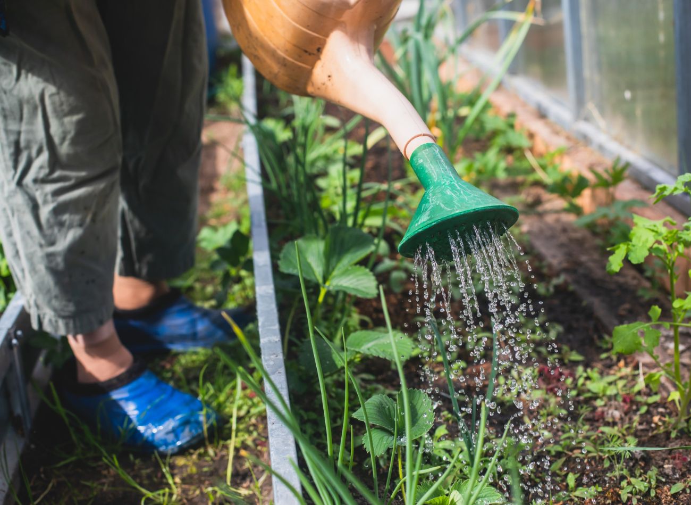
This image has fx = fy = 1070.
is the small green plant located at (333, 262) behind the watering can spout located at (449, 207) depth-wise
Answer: Yep
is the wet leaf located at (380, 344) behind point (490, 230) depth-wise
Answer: Yep
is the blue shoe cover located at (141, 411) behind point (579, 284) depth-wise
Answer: Nope
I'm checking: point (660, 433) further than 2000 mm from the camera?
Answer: Nope
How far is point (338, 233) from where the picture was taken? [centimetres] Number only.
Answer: 167.1
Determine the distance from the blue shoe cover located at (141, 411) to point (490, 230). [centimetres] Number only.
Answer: 67.3
